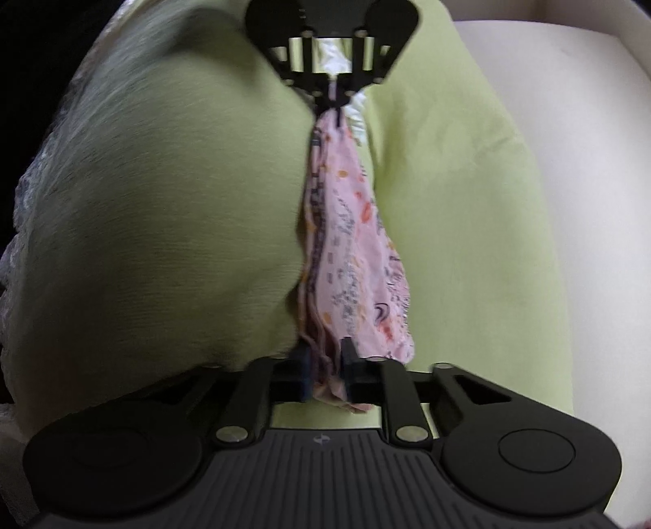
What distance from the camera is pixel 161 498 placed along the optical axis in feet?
0.12

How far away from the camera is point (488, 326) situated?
565 mm

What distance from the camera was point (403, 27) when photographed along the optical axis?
0.479 feet

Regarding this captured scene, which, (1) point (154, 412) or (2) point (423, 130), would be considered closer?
(1) point (154, 412)

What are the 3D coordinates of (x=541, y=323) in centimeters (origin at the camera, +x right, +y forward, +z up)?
(46.7, 53.0, -9.8)

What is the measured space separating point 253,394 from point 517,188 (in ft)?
2.46

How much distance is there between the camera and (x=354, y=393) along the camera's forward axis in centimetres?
9.6

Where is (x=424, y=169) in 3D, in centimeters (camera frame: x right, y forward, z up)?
(24.2, 67.6, 26.0)

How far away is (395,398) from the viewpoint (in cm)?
7.3

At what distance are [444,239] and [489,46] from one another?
3.806 ft

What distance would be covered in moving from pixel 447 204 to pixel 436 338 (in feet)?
0.99

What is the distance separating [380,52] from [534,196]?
2.086 ft

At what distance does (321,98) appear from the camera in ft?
0.69

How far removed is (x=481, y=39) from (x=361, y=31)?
57.84 inches

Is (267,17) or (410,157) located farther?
(410,157)

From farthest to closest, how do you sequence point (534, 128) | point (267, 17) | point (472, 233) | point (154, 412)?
point (534, 128) > point (472, 233) > point (267, 17) > point (154, 412)

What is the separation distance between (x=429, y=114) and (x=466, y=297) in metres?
0.48

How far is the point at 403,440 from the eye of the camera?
0.06m

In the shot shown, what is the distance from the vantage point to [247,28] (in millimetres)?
148

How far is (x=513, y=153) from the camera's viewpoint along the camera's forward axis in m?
0.62

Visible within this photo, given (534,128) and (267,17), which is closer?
(267,17)

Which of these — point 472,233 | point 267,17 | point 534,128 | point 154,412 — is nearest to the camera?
point 154,412

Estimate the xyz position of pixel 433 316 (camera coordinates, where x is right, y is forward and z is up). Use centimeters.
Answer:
(23.1, 61.5, -8.1)
